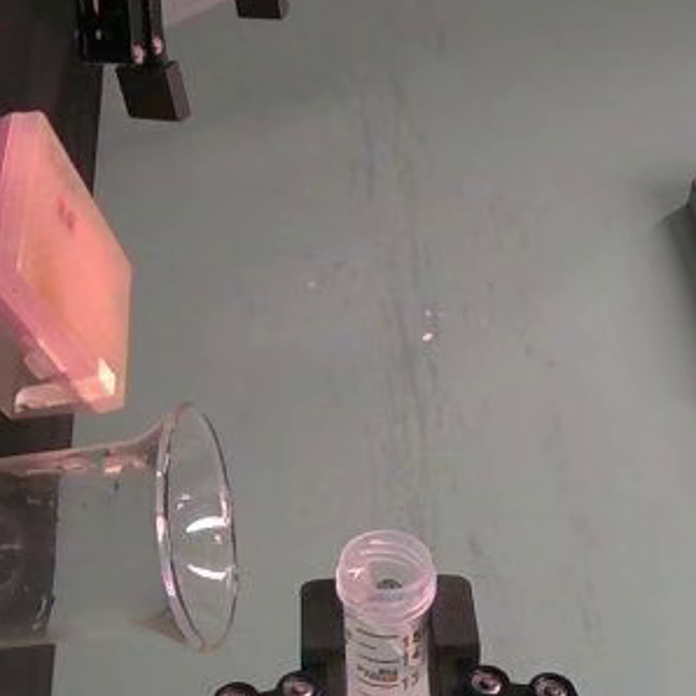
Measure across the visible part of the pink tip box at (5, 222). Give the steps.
Real size ≈ 12.9 cm
Opposite edges: (5, 117), (5, 412)
Size in the image = 412 - 117 = 295 px
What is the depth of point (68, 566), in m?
0.152
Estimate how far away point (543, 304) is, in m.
0.880
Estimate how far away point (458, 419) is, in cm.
83.4
